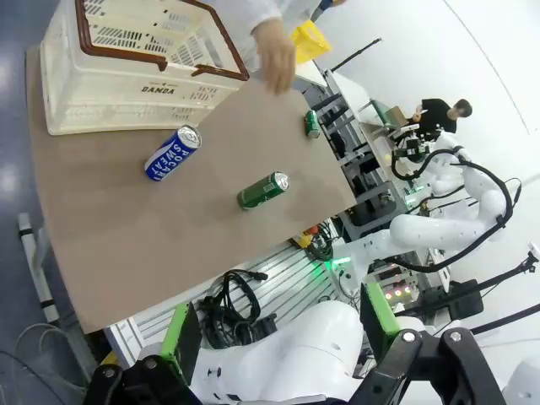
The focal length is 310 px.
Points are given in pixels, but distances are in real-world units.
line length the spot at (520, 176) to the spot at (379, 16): 3123 millimetres
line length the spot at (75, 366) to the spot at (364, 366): 1138 millimetres
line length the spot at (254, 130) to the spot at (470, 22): 4170 millimetres
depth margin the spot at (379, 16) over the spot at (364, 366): 2880 millimetres
